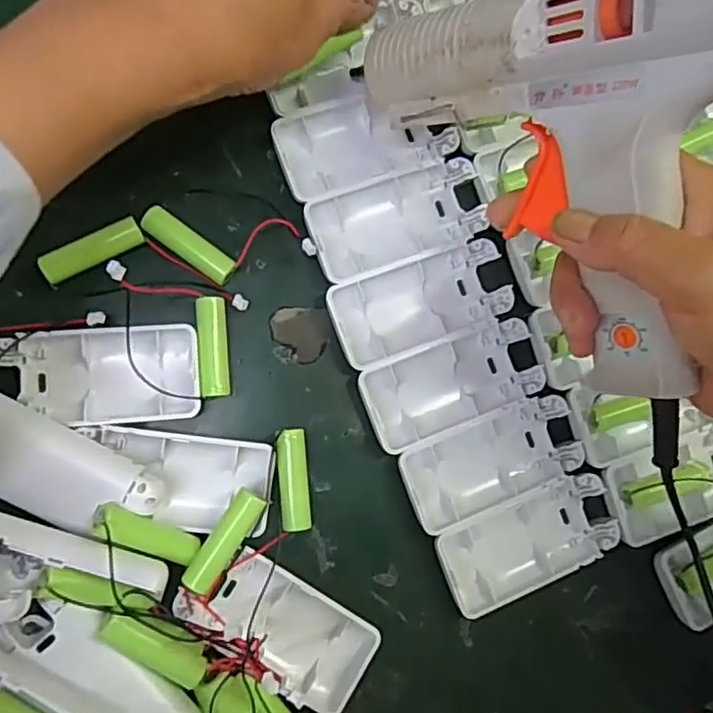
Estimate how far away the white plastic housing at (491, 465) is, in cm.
32.0
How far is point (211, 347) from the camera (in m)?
0.299
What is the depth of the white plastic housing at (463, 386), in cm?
32.1
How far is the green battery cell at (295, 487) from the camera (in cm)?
30.7
